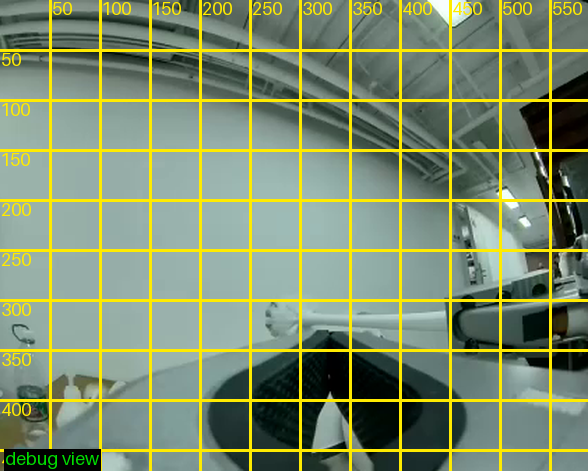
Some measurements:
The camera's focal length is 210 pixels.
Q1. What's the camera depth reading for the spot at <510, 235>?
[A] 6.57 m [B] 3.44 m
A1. B

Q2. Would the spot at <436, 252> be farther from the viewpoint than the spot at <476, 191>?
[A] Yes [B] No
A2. B

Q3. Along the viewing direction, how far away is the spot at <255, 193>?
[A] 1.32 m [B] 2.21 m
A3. A

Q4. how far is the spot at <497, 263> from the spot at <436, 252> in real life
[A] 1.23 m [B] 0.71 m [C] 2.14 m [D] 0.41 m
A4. C

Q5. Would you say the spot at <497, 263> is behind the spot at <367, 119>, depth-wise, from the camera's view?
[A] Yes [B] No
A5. A

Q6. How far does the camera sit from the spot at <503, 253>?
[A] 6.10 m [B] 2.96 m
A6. B

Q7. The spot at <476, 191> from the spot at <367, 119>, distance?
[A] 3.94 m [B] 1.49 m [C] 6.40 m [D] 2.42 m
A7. D

